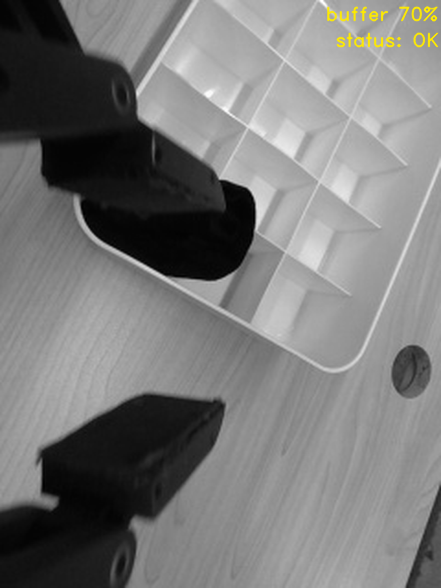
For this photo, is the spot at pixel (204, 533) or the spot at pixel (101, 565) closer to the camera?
the spot at pixel (101, 565)
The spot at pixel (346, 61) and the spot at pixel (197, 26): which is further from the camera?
the spot at pixel (346, 61)
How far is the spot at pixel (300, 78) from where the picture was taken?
0.268m
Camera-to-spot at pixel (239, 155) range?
0.292m
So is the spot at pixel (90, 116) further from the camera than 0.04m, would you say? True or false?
true
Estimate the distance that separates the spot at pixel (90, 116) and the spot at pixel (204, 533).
0.320m
